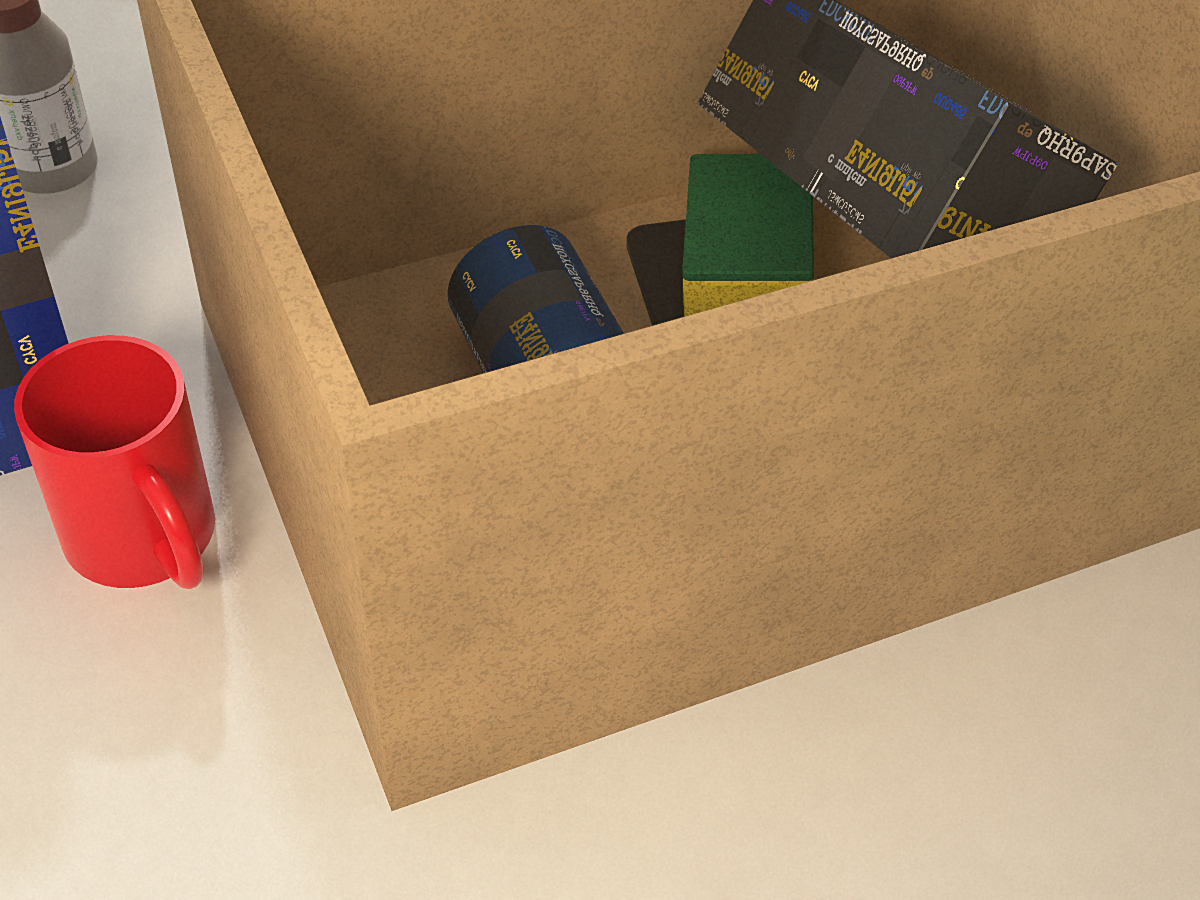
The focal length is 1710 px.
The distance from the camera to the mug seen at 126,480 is 68.0 cm.
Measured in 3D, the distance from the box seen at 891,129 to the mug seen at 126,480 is 34.1 cm.
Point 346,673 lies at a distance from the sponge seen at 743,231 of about 29.3 cm.
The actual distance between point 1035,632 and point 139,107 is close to 55.6 cm.
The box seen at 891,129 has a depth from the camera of 70.1 cm.
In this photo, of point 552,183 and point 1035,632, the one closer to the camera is point 1035,632.
